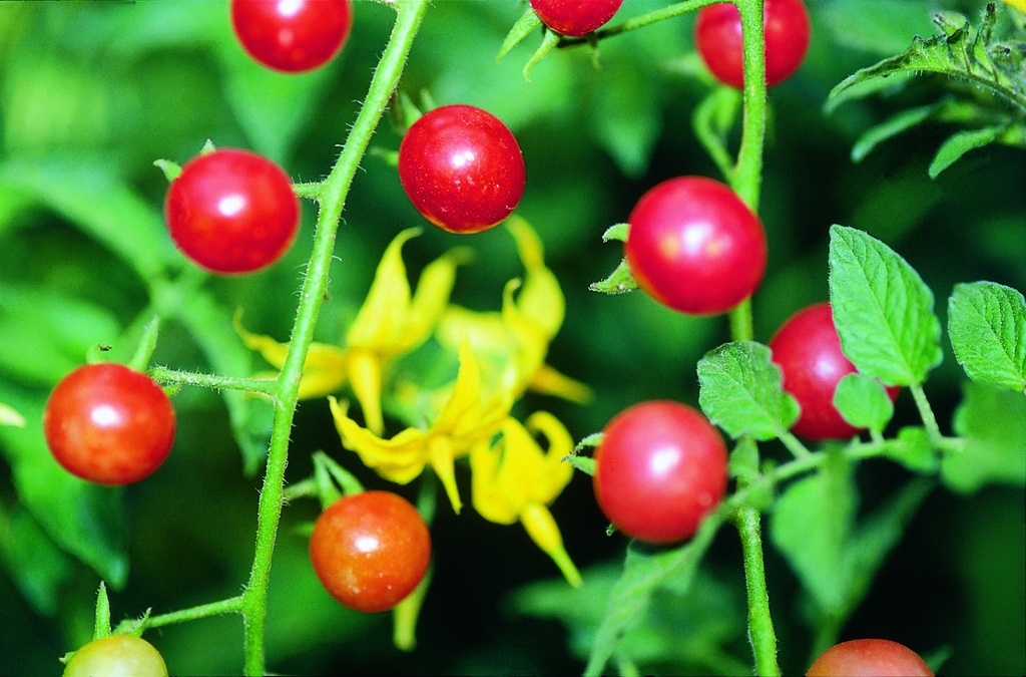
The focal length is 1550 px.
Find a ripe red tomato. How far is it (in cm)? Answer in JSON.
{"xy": [695, 246], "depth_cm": 17.7}
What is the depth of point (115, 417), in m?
0.208
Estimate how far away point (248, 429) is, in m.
0.260
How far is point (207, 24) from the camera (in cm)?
30.7
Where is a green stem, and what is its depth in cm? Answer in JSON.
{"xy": [183, 616], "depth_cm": 20.6}
